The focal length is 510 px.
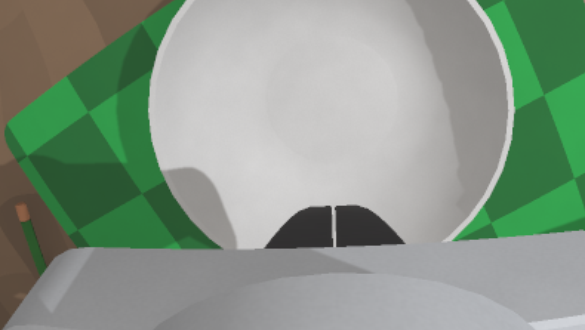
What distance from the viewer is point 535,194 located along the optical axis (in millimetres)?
276

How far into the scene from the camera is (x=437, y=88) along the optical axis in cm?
24.8

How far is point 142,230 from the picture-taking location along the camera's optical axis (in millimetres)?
306

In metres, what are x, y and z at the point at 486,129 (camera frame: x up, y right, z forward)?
(0.017, 0.093, 0.231)

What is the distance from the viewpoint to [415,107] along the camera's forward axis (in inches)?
10.18

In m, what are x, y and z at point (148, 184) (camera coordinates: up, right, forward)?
(-0.012, -0.085, 0.294)

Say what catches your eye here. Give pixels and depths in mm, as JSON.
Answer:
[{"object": "pencil", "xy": [31, 237], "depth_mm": 311}, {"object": "bowl", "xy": [331, 92], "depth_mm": 260}]

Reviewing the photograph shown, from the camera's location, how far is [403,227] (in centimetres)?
25.9

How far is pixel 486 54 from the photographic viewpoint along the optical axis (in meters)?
0.21

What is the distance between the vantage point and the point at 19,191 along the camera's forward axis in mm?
306

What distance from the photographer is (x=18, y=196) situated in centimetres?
30.8
